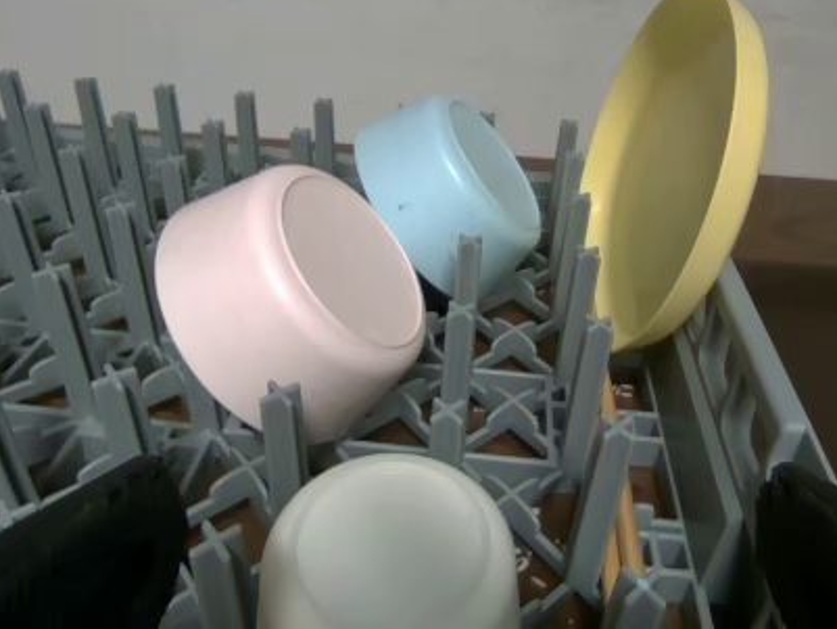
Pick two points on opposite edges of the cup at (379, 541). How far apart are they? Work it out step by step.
True span ≈ 5.5 cm
Edges: (268, 541), (512, 541)
Span in the image = 512 - 268 = 244 px
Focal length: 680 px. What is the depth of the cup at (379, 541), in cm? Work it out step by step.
Distance from the camera = focal length × true span / span in the image = 680 × 5.5 / 244 = 15.3 cm
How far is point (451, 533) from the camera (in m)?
0.155
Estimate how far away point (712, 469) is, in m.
0.249
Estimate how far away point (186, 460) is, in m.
0.292
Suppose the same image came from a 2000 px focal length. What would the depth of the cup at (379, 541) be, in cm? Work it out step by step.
Distance from the camera = focal length × true span / span in the image = 2000 × 5.5 / 244 = 45.1 cm
